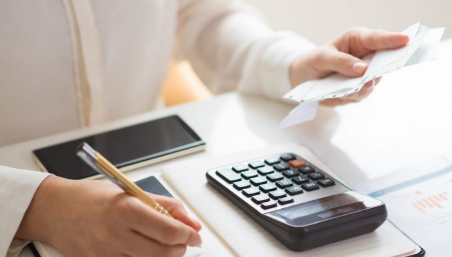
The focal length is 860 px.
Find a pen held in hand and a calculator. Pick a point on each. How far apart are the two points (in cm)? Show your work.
Pen held in hand: pixel (116, 176), depth ≈ 57.7 cm
Calculator: pixel (297, 200), depth ≈ 64.2 cm
Gap in the image plane ≈ 12.8 cm
Depth gap = 64.2 - 57.7 = 6.5 cm
Straight-line distance = √(gap in the image plane² + depth gap²) = √(12.8² + 6.5²) = 14.4 cm
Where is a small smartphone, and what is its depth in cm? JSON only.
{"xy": [123, 148], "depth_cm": 76.1}
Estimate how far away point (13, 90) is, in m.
0.847
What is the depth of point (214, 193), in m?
0.678
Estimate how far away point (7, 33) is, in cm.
81.5
